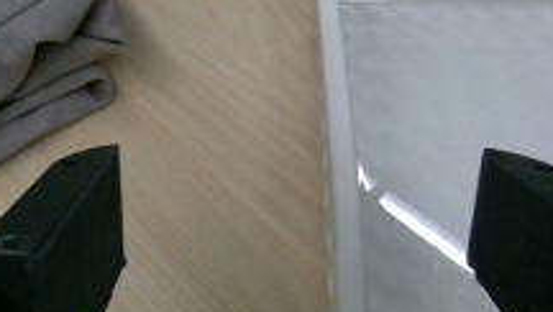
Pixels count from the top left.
Measured from the camera, the white basket at pixel (549, 90) is 0.23 m away.
The distance between the lens and the surface at (510, 39) is 0.24 m.
The actual distance between the white basket at pixel (549, 90) and the surface at (249, 190) is close to 0.13 m.
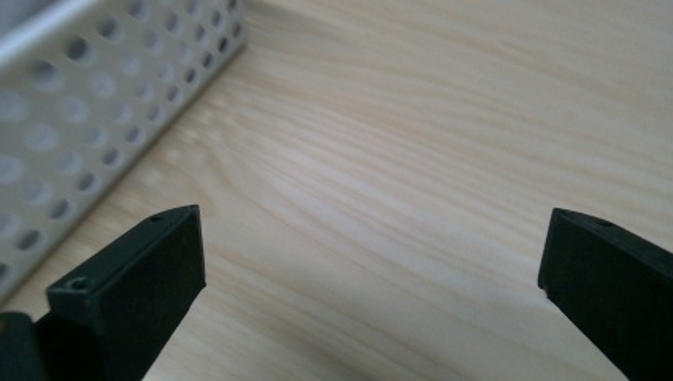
Measured from the camera, the surface at (80, 143) is 0.14 m away.
The distance between the lens and the surface at (230, 315) is 0.13 m.
The actual distance between the basket wall at pixel (86, 103) and the surface at (202, 184) is close to 0.05 m.
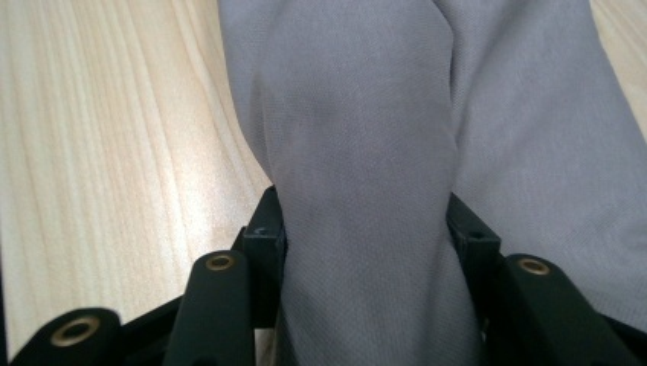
Measured from the camera, the cloth at pixel (366, 138) is 0.08 m away.
The distance between the lens and the surface at (493, 17) is 0.11 m.
The actual distance between the cloth at pixel (366, 138) and the surface at (160, 292) is close to 0.08 m.
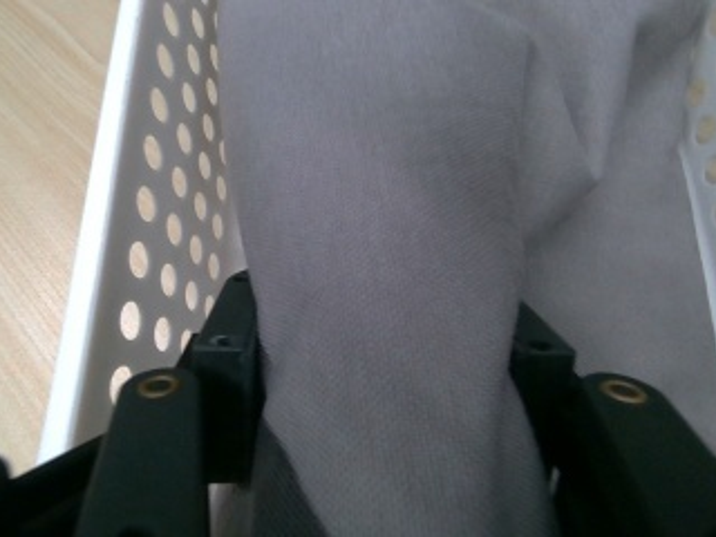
Measured from the camera, the surface at (182, 164) is 0.13 m away.
The distance between the lens and the grey cloth at pixel (399, 249) is 0.08 m.
The actual distance between the surface at (104, 144) and the grey cloth at pixel (399, 249) is close to 0.07 m.
